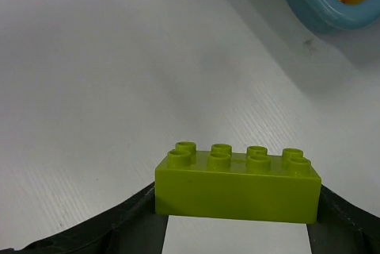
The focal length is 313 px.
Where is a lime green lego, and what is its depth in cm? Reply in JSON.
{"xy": [234, 188], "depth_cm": 12.0}
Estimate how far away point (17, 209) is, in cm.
30.2
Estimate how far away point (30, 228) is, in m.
0.297
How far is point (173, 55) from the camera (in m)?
0.343
